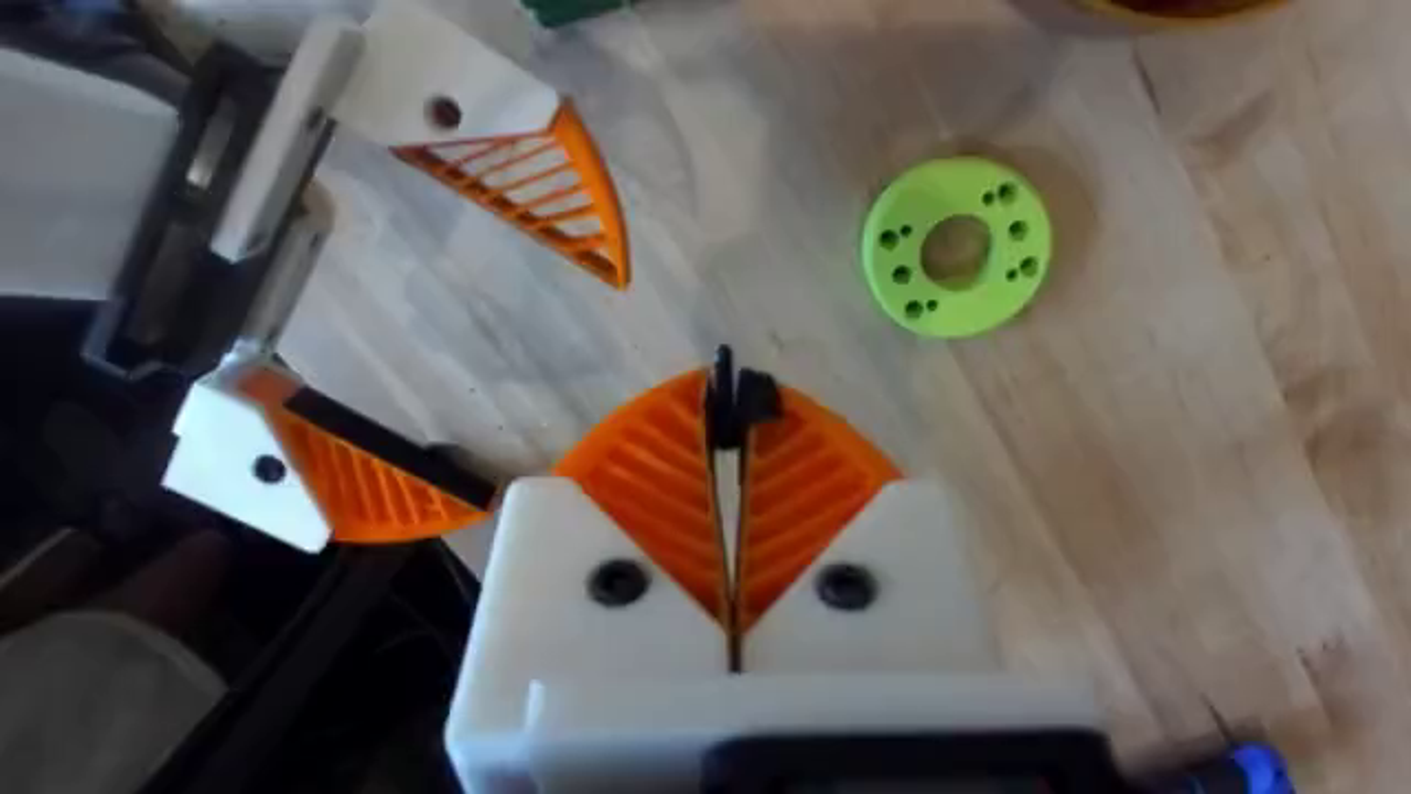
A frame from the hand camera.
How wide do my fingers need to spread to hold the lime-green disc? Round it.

9 centimetres

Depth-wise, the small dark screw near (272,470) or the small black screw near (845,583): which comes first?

the small black screw

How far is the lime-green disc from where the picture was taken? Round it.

38 centimetres

